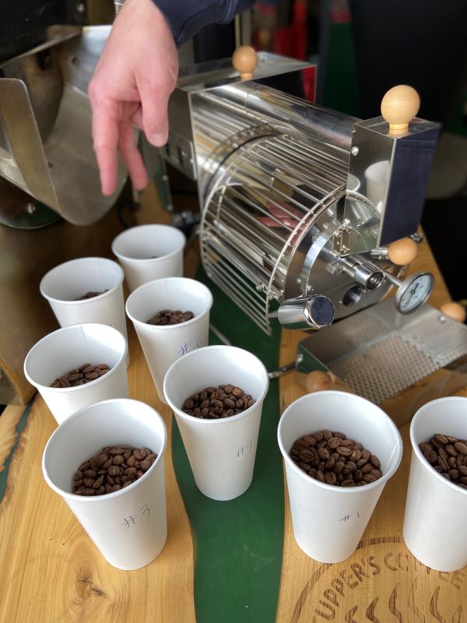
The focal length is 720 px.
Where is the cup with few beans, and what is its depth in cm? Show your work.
Location: (78, 367)
Opposite edges: (31, 383), (127, 350)
Size in the image = sqrt((127 - 31)**2 + (383 - 350)**2) = 102 px
Actual size ~ 9.4 cm
Distance from the camera = focal length * actual size / size in the image = 720 * 9.4 / 102 = 66.4 cm
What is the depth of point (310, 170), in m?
0.66
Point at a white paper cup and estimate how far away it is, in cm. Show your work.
Location: (121, 508)
Opposite edges: (93, 404), (138, 568)
Size in the image = sqrt((138 - 93)**2 + (568 - 404)**2) = 170 px
Actual size ~ 13.1 cm
Distance from the camera = focal length * actual size / size in the image = 720 * 13.1 / 170 = 55.5 cm
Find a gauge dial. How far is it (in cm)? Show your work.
Location: (413, 292)
Opposite edges: (398, 310), (430, 272)
Size in the image = sqrt((430 - 398)**2 + (310 - 272)**2) = 50 px
Actual size ~ 4.2 cm
Distance from the camera = focal length * actual size / size in the image = 720 * 4.2 / 50 = 60.5 cm
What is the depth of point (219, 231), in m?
0.76
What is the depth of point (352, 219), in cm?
60.0
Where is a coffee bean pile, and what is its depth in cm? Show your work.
Location: (335, 459)
Opposite edges: (292, 446), (382, 474)
Size in the image = sqrt((382 - 292)**2 + (474 - 446)**2) = 94 px
Actual size ~ 7.5 cm
Distance from the camera = focal length * actual size / size in the image = 720 * 7.5 / 94 = 57.4 cm
